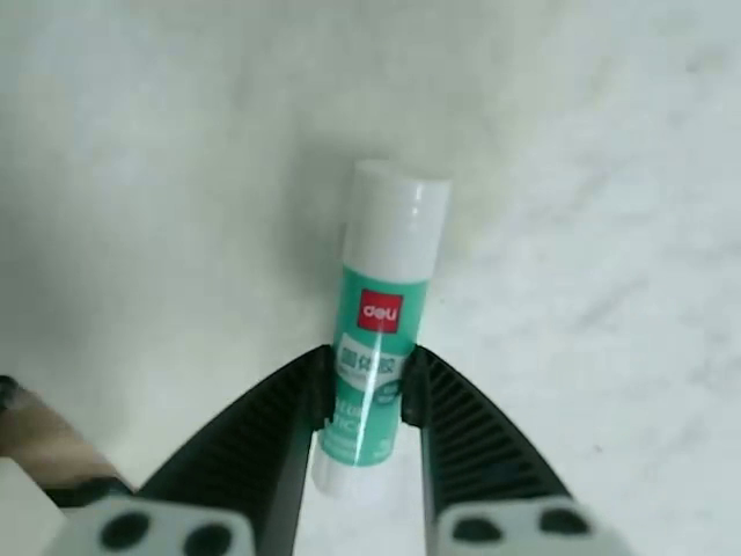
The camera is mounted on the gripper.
Question: Jaw opening for the glue stick at (397,209)? Use m. A rough figure will do.
Answer: 0.02 metres

